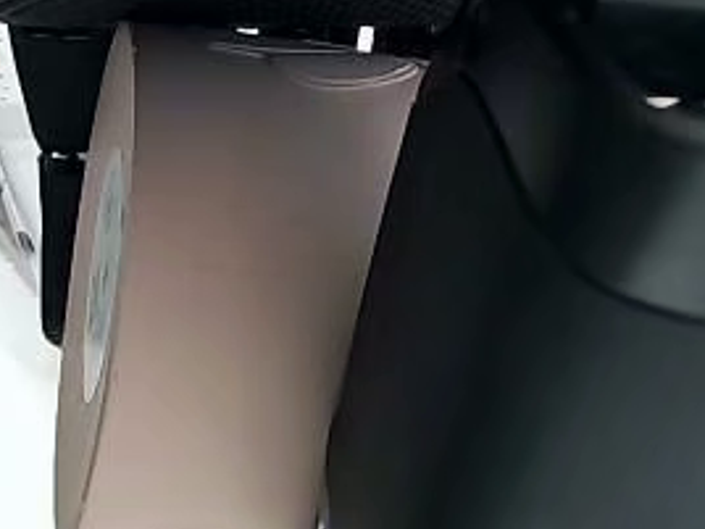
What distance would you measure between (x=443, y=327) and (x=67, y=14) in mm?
61

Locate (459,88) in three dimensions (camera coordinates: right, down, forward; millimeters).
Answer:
(9, -14, 64)

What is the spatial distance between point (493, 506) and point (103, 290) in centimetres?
4.8

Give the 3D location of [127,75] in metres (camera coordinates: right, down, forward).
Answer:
(-0.027, -0.023, 0.091)

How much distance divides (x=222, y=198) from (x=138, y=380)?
0.021 m

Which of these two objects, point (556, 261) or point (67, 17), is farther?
point (67, 17)

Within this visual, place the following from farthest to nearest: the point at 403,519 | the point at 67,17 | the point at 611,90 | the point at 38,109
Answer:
the point at 38,109
the point at 67,17
the point at 403,519
the point at 611,90

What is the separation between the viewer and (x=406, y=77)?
0.302 feet

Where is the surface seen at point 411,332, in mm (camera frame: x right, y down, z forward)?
(5, 6, 69)

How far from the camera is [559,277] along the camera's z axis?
0.056 metres

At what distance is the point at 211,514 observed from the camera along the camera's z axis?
0.088 meters

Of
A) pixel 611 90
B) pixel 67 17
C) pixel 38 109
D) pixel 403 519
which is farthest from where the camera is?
pixel 38 109

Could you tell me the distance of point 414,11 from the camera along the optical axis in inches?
3.70

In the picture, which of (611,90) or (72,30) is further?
(72,30)

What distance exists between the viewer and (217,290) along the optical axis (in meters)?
0.083

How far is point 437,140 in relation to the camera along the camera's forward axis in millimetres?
66

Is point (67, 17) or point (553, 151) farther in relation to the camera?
point (67, 17)

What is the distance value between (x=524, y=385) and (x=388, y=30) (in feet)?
0.177

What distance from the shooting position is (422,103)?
0.229ft

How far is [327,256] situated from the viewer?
0.085 m

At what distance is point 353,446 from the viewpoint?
0.079 m
